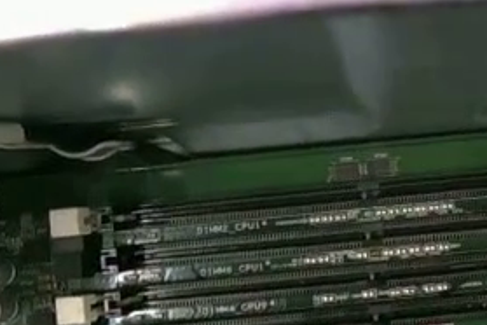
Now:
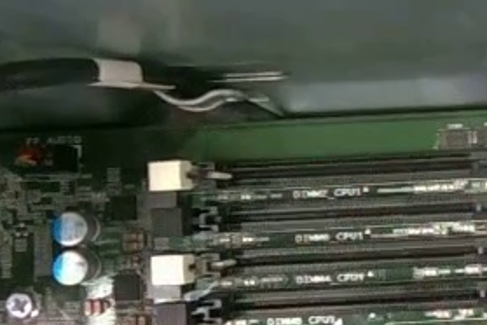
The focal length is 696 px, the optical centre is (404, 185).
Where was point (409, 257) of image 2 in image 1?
[307, 285]
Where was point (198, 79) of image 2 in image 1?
[85, 133]
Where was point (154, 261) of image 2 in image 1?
[57, 302]
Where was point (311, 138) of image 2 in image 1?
[210, 177]
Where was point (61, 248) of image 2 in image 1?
out of view
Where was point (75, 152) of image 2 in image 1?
out of view
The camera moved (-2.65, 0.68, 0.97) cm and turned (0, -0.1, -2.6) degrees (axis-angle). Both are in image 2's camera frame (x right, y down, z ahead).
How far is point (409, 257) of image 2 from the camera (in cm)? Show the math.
Same point in image 1: (307, 285)
Lens distortion: small
Without the rotation = (307, 285) rotated by (0, 0.1, 2.6) degrees = (304, 281)
Disparity in x = 304 - 409 = -105 px
Pixels from centre = 304 - 404 = -100 px
Depth = (focal length · move right - pixels from centre · move ahead) / disparity = (696 · (-2.65) - (-100) · 0.97) / (-105) = (-1844.4 - (-97)) / (-105) = -1747.4 / (-105) = 16.6 cm
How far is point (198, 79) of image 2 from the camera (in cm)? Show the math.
Same point in image 1: (85, 133)
Lens distortion: small
Without the rotation = (85, 133) rotated by (0, 0.1, 2.6) degrees = (89, 119)
Disparity in x = 89 - 198 = -109 px
Pixels from centre = 89 - 404 = -315 px
Depth = (focal length · move right - pixels from centre · move ahead) / disparity = (696 · (-2.65) - (-315) · 0.97) / (-109) = (-1844.4 - (-305.55)) / (-109) = -1538.85 / (-109) = 14.1 cm
